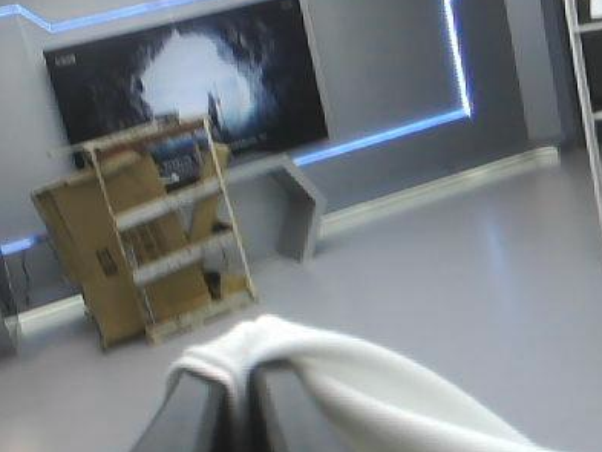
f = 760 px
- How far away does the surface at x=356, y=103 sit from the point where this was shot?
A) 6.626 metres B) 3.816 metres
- A
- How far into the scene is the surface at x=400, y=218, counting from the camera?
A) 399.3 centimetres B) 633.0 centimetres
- B
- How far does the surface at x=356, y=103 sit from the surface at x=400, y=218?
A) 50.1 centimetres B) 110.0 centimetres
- B
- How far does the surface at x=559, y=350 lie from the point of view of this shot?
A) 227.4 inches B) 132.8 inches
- B
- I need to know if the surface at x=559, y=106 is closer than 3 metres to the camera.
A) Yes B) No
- B
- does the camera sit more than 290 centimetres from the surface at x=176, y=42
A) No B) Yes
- B
